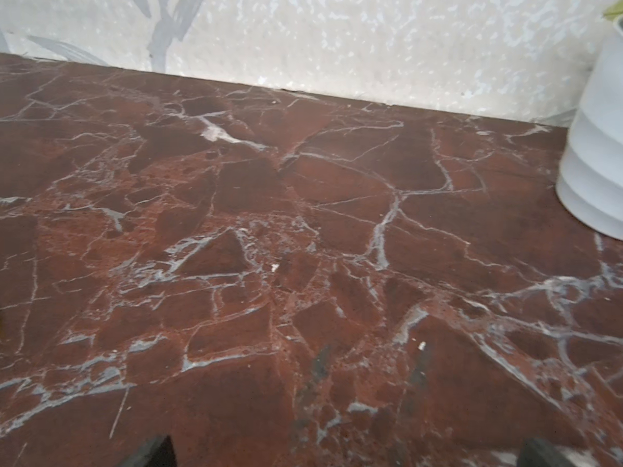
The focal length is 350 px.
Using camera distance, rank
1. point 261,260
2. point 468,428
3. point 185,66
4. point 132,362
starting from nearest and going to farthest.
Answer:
point 468,428 < point 132,362 < point 261,260 < point 185,66

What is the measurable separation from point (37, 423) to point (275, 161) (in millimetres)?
221

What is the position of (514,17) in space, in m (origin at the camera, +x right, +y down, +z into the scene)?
(0.211, -0.208, 0.357)

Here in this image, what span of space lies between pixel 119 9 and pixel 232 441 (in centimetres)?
46.6

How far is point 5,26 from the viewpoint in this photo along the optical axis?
478 millimetres

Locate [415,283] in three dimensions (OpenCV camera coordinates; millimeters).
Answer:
(68, 31, 223)

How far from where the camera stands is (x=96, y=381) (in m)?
0.181

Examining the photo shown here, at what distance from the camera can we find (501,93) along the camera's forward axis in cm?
40.2

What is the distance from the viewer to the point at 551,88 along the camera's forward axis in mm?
387

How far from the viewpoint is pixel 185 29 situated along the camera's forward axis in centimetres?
43.4

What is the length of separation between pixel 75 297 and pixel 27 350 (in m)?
0.033

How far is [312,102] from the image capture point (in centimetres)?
38.7

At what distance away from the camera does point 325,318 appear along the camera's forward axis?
20.5 cm

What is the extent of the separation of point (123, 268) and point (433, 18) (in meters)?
0.368

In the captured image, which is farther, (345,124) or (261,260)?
(345,124)

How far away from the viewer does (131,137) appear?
1.098ft

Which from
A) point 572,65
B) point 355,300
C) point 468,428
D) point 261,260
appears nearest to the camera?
point 468,428

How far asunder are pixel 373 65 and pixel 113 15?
0.307 metres

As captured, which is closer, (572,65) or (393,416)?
(393,416)

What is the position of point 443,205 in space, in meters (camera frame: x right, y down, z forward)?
(0.106, -0.020, 0.275)

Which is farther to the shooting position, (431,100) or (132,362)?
(431,100)

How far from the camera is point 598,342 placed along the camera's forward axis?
19.3cm

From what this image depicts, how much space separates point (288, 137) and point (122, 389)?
0.235 metres
